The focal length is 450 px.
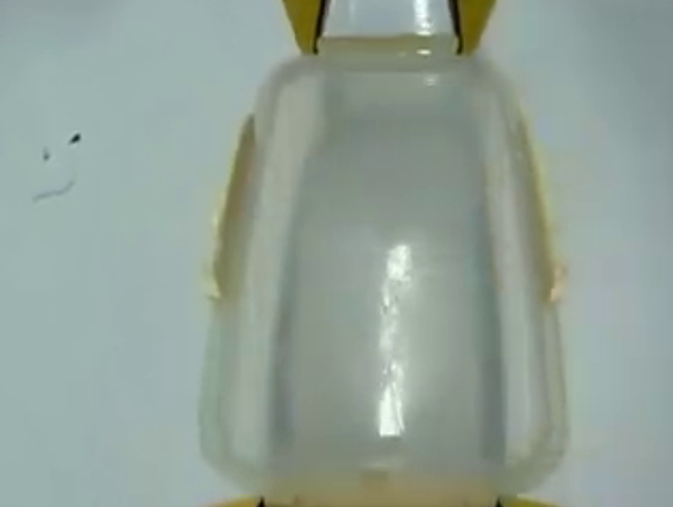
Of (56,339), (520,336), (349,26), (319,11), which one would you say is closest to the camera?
(319,11)

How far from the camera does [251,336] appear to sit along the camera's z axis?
21.1 cm

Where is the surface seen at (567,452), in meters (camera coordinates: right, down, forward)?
(0.109, 0.094, 0.181)

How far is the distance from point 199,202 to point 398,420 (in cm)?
18.2

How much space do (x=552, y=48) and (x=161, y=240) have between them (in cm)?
31.9

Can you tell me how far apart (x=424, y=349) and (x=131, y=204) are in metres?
0.219

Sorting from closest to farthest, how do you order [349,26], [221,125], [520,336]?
1. [520,336]
2. [221,125]
3. [349,26]

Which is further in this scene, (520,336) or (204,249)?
(204,249)

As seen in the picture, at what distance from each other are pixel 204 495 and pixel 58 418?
0.112 metres

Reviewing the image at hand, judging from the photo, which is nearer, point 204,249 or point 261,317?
point 261,317

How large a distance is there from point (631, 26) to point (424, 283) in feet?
1.097

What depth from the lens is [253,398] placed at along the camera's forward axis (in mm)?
198

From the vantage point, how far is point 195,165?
294 mm

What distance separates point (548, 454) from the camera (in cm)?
18.2

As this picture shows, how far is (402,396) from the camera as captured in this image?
185mm

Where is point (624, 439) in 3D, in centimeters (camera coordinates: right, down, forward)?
(14.2, 9.0, 17.7)

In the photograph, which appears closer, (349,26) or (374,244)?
(374,244)

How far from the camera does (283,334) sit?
208mm

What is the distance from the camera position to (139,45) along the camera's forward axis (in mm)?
387

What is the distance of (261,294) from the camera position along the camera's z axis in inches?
8.69

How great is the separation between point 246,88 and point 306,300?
19.0 cm

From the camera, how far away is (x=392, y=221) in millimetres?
225

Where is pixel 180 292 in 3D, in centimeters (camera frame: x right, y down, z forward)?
(-9.1, 2.1, 25.2)
